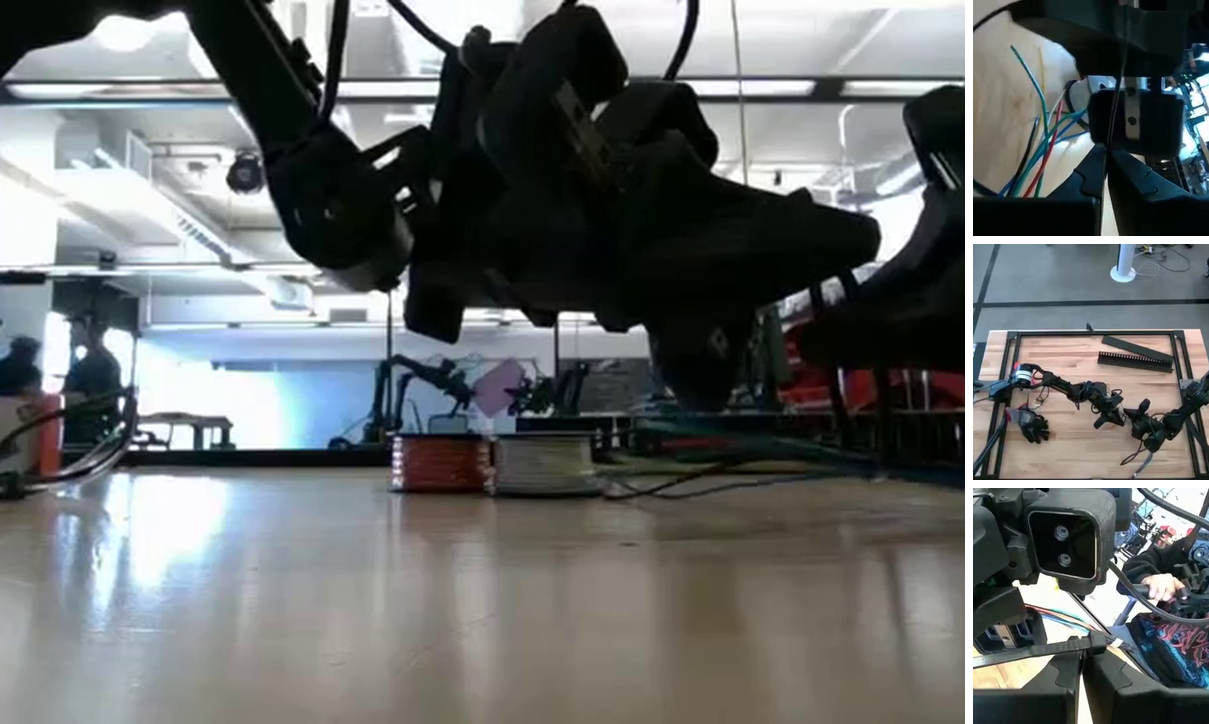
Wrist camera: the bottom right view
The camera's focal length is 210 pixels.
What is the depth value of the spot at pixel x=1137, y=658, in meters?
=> I'd estimate 0.341 meters.
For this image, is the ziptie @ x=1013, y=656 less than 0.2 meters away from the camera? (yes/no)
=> Yes
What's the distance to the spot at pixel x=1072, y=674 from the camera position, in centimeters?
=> I'd say 6.5 centimeters.
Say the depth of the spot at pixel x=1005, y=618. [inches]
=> 5.1 inches, roughly.
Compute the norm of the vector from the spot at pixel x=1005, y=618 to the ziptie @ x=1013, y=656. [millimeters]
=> It's about 51 millimeters.
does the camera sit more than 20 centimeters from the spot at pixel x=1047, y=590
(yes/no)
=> Yes
